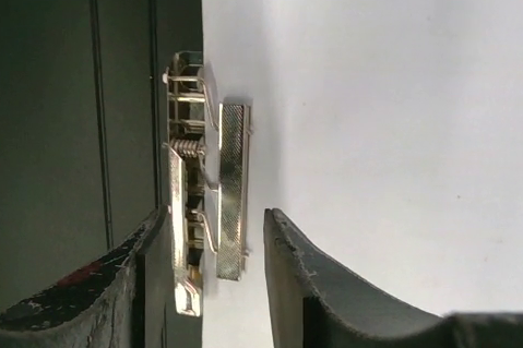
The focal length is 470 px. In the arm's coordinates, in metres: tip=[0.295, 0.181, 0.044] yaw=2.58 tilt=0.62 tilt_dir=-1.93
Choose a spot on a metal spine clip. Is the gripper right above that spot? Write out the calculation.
Metal spine clip: pixel (202, 171)
Spot straight below the gripper: (228, 187)
Gap right in the picture ≈ -0.010 m
Gap up in the picture ≈ 0.006 m
Picture right, in the arm's axes = (cos(yaw), sin(yaw)) = (cos(2.58), sin(2.58)) = (-0.846, 0.533)
Picture up, in the arm's axes = (-sin(yaw), cos(yaw)) = (-0.533, -0.846)
Move = gap right · picture right + gap up · picture up = -0.010 · (-0.846, 0.533) + 0.006 · (-0.533, -0.846) = (0.005, -0.010) m
New position = tip + move = (0.295, 0.181) + (0.005, -0.010) = (0.300, 0.171) m
Distance to move = √(0.005² + (-0.010)²) = 0.011 m
Lined up (within 0.02 m)? 0.011 < 0.02, so yes
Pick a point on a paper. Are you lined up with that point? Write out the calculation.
Paper: pixel (442, 84)
Spot straight below the gripper: (228, 187)
Gap right in the picture ≈ 0.073 m
Gap up in the picture ≈ 0.040 m
Picture right, in the arm's axes = (cos(yaw), sin(yaw)) = (cos(2.58), sin(2.58)) = (-0.846, 0.533)
Picture up, in the arm's axes = (-sin(yaw), cos(yaw)) = (-0.533, -0.846)
Move = gap right · picture right + gap up · picture up = 0.073 · (-0.846, 0.533) + 0.040 · (-0.533, -0.846) = (-0.083, 0.005) m
New position = tip + move = (0.295, 0.181) + (-0.083, 0.005) = (0.212, 0.186) m
Distance to move = √((-0.083)² + 0.005²) = 0.083 m
Lined up (within 0.02 m)? 0.083 ≥ 0.02, so no
